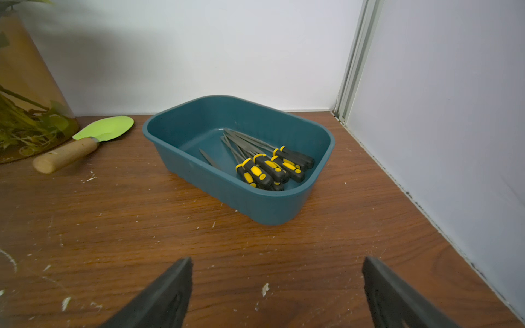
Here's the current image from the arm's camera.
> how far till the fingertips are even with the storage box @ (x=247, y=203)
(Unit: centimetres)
~10.9 cm
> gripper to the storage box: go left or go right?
left
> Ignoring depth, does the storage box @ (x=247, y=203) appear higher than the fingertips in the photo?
yes
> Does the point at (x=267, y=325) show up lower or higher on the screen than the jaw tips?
lower
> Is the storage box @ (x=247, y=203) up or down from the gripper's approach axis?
down
